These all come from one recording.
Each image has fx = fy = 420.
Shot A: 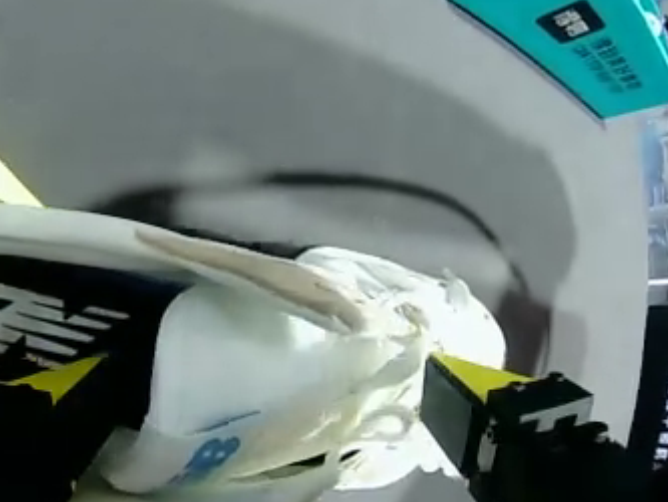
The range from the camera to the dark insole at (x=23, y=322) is 4 in.
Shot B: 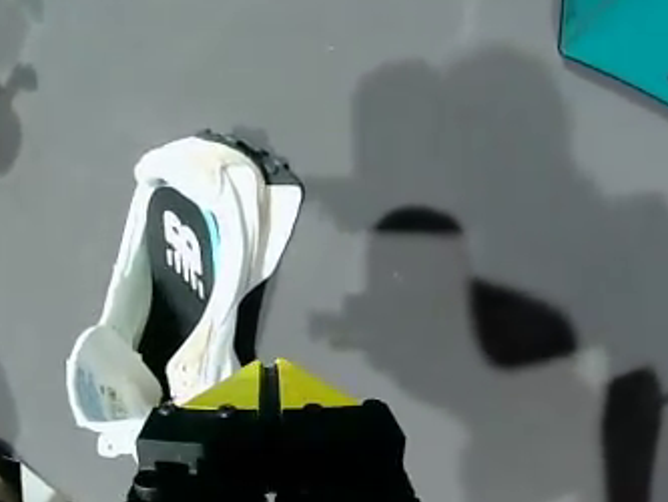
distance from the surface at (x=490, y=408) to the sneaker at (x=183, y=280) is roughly 10 in
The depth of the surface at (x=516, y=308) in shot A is 13 in.
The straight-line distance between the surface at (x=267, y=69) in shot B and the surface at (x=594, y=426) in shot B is 16 in.
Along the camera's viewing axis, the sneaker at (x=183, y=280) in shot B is 11 in out.
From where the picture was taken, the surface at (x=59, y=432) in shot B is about 15 in away.
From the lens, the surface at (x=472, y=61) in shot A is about 12 in away.
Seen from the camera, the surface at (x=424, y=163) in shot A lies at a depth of 10 in.
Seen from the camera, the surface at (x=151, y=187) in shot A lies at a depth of 7 in.
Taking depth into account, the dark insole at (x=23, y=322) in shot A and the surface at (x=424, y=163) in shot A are 9 in apart.
